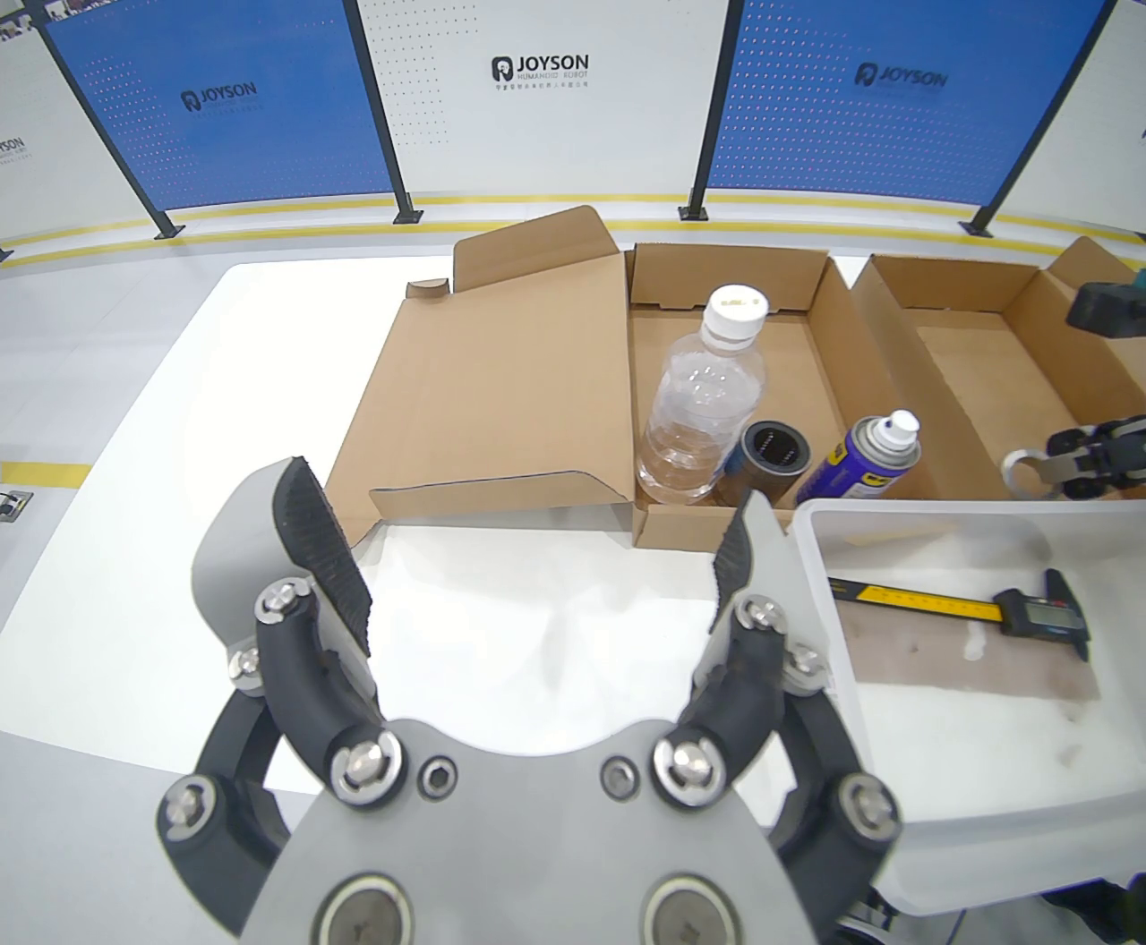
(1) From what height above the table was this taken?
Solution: 32.9 centimetres
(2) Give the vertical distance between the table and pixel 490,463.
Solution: 3.8 centimetres
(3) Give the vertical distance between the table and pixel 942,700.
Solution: 0.0 centimetres
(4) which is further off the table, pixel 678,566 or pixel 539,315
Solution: pixel 539,315
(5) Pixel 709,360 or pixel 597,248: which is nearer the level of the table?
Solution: pixel 597,248
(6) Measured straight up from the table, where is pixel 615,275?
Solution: 6.3 centimetres
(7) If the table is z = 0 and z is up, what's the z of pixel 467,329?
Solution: 2.2 centimetres
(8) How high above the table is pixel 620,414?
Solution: 6.4 centimetres
